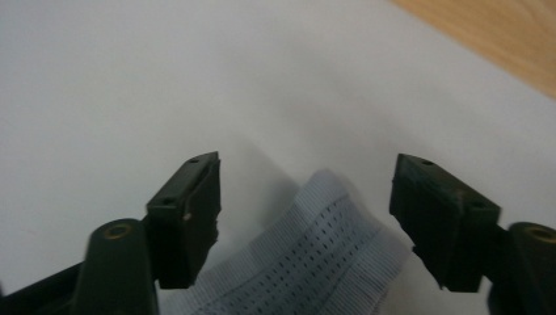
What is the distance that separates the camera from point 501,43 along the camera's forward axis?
0.177m

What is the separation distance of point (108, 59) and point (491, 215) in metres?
0.198

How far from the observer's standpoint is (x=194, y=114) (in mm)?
154

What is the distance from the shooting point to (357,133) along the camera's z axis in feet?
0.471

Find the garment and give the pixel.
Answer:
[315,261]

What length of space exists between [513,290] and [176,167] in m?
0.133

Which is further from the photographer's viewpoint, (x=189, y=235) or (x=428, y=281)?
(x=428, y=281)

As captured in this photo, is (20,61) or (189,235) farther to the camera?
(20,61)

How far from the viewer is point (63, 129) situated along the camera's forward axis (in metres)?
0.156

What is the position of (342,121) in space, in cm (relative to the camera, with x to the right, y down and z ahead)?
(3.4, -1.8, 14.6)

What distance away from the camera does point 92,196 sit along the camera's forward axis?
14.2 centimetres

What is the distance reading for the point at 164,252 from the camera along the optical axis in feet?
0.223

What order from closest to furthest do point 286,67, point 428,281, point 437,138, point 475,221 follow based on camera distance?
point 475,221
point 428,281
point 437,138
point 286,67

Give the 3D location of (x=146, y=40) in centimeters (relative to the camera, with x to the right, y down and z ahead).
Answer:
(-8.1, -7.2, 17.4)

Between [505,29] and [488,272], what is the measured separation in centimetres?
18.5

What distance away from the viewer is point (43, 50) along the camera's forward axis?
0.176 metres

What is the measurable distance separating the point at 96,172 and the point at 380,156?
144 millimetres

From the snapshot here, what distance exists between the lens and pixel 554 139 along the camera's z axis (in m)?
0.135
